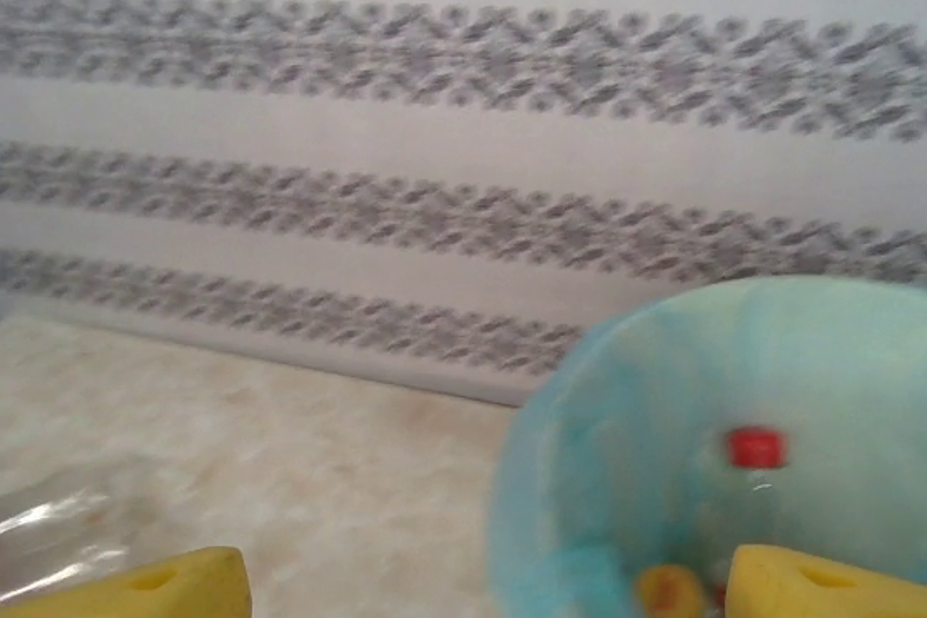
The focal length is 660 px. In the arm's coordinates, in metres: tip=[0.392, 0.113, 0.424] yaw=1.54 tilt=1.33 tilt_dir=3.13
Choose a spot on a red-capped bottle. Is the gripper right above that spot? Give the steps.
Red-capped bottle: pixel (755, 446)
Spot straight below the gripper: below the image
Gap right in the image ≈ 0.138 m
Gap up in the image ≈ 0.186 m
Image right, in the arm's axes = (cos(yaw), sin(yaw)) = (cos(1.54), sin(1.54)) = (0.031, 1.000)
Image up, in the arm's axes = (-sin(yaw), cos(yaw)) = (-1.000, 0.031)
Move = gap right · image right + gap up · image up = 0.138 · (0.031, 1.000) + 0.186 · (-1.000, 0.031) = (-0.182, 0.144) m
Target = tip + move = (0.392, 0.113) + (-0.182, 0.144) = (0.210, 0.257) m
Length of the move = √((-0.182)² + 0.144²) = 0.232 m
Lined up (within 0.02 m)? 0.232 ≥ 0.02, so no
